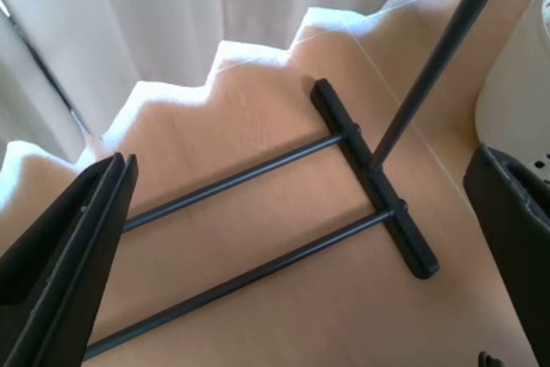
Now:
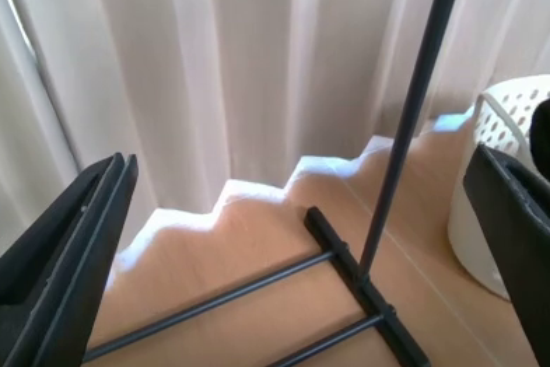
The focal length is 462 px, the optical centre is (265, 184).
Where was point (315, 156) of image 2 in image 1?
[326, 8]
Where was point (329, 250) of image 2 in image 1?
[338, 132]
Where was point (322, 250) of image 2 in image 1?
[330, 131]
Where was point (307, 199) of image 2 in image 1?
[314, 64]
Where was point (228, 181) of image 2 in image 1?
[222, 42]
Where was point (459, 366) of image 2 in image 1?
[469, 266]
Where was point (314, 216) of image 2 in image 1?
[322, 90]
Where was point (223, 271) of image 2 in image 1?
[216, 153]
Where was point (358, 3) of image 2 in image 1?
out of view
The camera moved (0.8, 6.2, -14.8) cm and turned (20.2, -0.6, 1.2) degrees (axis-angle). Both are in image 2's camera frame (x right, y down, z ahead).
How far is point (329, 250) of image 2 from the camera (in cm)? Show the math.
In image 1: (338, 132)
Lens distortion: small
Without the rotation = (338, 132) rotated by (-20.2, 0.6, -1.2) degrees = (345, 296)
Parallax in y = 296 - 250 = 46 px
Pixels from centre = 296 - 184 = 112 px
Depth = (focal length * move down - pixels from centre * move ahead) / parallax = (462 * 6.2 - 112 * (-14.8)) / 46 = (2864.4 - (-1657.6)) / 46 = 4522 / 46 = 98.3 cm
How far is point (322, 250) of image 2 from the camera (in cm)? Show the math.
In image 1: (330, 131)
Lens distortion: small
Without the rotation = (330, 131) rotated by (-20.2, 0.6, -1.2) degrees = (337, 295)
Parallax in y = 295 - 250 = 45 px
Pixels from centre = 295 - 184 = 111 px
Depth = (focal length * move down - pixels from centre * move ahead) / parallax = (462 * 6.2 - 111 * (-14.8)) / 45 = (2864.4 - (-1642.8)) / 45 = 4507.2 / 45 = 100.2 cm
